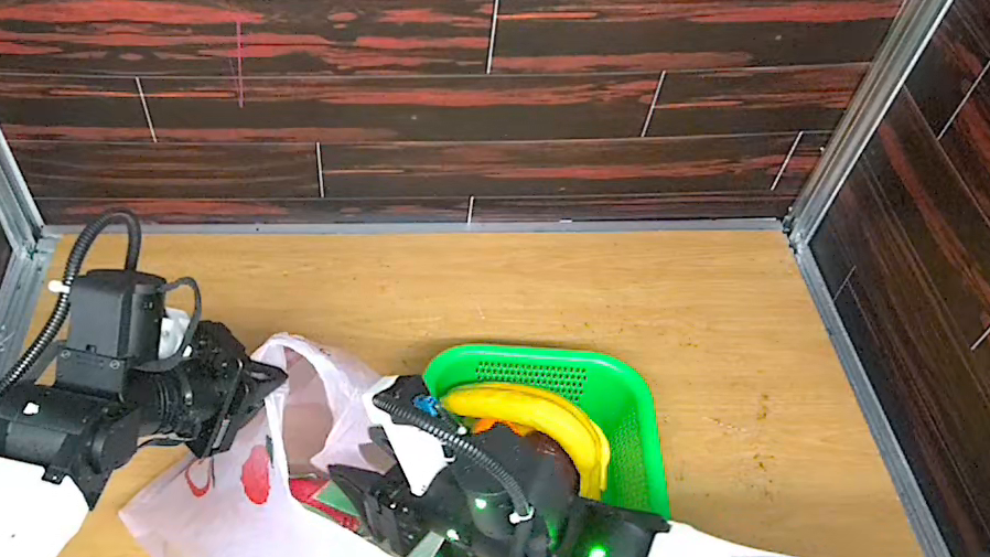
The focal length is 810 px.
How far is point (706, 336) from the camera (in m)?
1.10
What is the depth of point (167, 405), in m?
0.61
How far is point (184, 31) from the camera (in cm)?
97.9
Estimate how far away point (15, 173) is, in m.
1.18
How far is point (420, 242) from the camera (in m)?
1.25
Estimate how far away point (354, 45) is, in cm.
99.5
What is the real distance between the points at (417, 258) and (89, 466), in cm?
73.3
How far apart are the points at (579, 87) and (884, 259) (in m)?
0.46
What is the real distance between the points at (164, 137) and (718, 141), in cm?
76.9
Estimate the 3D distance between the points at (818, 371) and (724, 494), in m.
0.27
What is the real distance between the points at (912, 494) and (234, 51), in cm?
100.7
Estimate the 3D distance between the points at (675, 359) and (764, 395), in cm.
12.0
